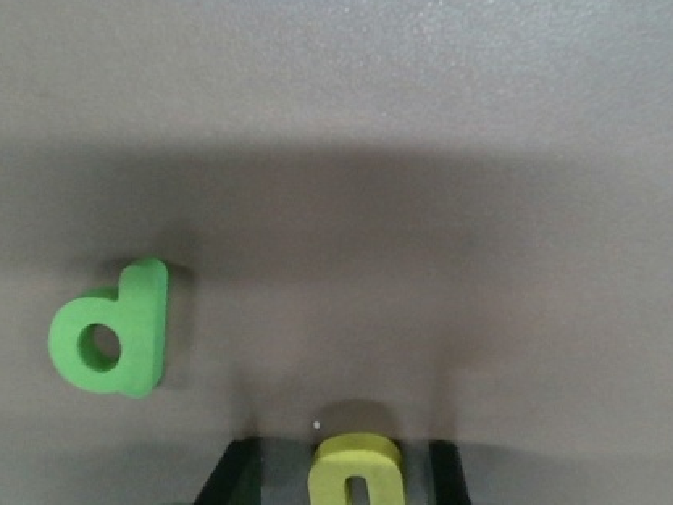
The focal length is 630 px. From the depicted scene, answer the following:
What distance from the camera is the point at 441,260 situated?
0.143 m

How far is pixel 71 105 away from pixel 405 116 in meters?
0.074

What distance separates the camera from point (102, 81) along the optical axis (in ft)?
0.461

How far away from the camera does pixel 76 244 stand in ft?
0.495

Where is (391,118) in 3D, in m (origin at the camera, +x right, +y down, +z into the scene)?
(0.012, -0.029, 0.136)

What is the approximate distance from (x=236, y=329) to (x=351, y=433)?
0.038m

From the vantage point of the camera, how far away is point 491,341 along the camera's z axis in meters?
0.146

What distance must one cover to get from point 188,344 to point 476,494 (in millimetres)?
82

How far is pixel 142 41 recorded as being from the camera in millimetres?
137

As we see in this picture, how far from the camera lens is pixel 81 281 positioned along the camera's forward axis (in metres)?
0.153

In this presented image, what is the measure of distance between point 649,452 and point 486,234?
0.231 feet

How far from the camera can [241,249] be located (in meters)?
0.147

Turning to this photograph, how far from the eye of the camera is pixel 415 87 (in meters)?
0.134

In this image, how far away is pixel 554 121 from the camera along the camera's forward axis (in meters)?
0.132

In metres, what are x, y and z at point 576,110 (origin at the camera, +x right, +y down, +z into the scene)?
(0.052, -0.031, 0.131)

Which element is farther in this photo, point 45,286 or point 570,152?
point 45,286

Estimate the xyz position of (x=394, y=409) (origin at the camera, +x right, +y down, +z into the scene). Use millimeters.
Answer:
(14, 39, 154)

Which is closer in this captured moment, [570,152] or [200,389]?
[570,152]

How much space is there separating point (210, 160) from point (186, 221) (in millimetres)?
16

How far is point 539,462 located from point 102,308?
0.112 metres
